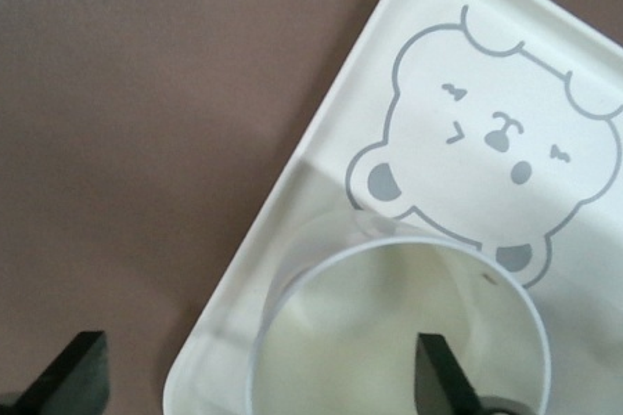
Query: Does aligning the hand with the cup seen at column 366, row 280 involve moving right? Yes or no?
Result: Yes
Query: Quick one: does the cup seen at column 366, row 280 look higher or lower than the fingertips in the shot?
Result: Higher
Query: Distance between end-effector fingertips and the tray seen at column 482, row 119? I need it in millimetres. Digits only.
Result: 120
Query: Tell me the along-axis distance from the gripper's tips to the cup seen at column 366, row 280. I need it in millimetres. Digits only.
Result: 45
